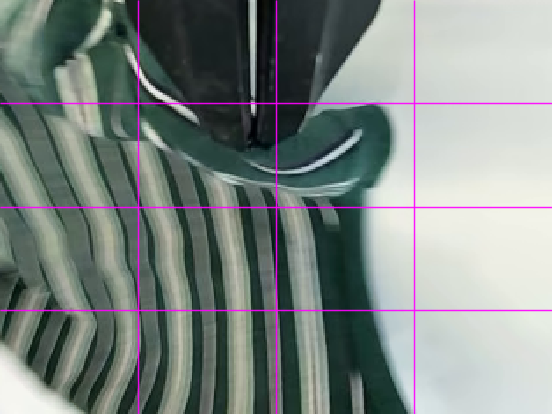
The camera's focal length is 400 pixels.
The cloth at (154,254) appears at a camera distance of 0.239 m.
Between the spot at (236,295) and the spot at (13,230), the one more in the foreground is the spot at (236,295).
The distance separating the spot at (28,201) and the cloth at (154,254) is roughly 0.096 m.
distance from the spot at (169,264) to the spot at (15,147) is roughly 0.124 m
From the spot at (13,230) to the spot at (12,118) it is 0.095 m.
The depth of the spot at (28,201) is 0.252 m.
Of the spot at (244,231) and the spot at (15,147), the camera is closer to the spot at (244,231).
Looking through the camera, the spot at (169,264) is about 0.238 m away.
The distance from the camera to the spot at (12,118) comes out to 0.235 m.
